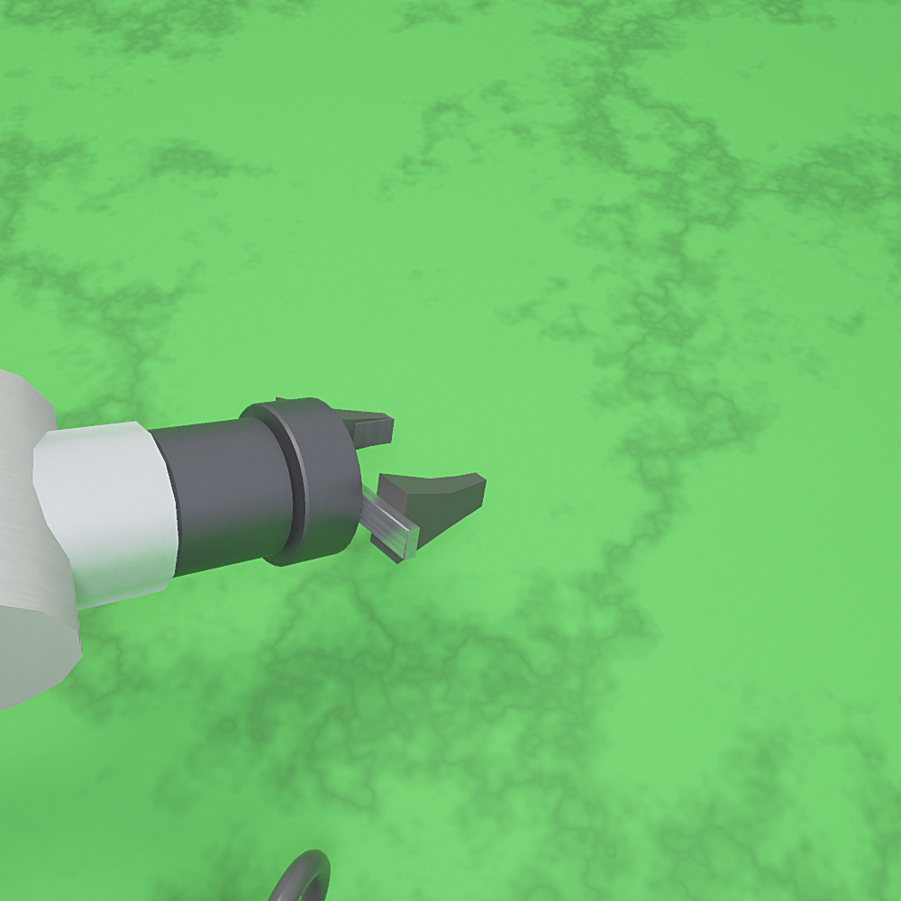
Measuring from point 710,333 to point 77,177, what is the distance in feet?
1.542

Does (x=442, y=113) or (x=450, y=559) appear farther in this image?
(x=442, y=113)

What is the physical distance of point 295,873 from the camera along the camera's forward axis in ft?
1.082

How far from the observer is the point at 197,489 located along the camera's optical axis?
32.3cm

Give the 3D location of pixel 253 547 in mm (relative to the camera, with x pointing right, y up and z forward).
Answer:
(-75, -37, 345)

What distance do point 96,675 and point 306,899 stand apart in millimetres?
166

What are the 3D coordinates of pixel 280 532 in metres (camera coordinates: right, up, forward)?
(-0.065, -0.031, 0.349)

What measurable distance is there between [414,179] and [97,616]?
385mm

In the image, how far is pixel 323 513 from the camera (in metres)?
0.350

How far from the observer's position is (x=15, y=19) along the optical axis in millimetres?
782

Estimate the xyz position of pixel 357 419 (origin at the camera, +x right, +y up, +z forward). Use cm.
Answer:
(-4.4, 1.5, 43.0)

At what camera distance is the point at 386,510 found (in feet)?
1.155

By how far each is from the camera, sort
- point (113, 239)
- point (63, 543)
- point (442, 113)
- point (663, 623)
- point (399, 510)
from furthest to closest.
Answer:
1. point (442, 113)
2. point (113, 239)
3. point (663, 623)
4. point (399, 510)
5. point (63, 543)

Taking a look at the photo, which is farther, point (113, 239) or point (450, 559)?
point (113, 239)

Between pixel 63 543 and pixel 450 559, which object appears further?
pixel 450 559

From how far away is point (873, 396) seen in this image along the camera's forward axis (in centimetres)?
57.3

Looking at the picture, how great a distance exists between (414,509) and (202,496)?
81 mm

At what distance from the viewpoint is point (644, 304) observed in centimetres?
61.3

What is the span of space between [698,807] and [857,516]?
19.8cm

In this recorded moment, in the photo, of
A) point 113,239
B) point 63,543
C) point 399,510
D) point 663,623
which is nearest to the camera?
point 63,543

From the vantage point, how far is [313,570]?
1.636 feet

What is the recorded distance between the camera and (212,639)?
18.73 inches

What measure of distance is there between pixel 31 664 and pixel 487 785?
0.762 ft
